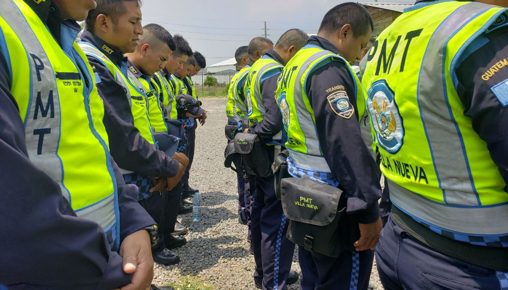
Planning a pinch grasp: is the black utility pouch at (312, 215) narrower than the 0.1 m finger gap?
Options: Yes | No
No
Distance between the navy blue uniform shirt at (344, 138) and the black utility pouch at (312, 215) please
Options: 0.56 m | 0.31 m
0.31 m
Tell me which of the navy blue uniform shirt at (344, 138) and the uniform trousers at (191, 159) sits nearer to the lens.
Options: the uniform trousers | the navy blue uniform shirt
the navy blue uniform shirt
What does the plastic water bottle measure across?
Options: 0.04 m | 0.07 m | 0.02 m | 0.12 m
0.07 m
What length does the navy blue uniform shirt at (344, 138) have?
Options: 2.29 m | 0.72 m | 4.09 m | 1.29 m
0.72 m
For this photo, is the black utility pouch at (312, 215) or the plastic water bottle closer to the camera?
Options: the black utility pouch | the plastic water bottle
the black utility pouch
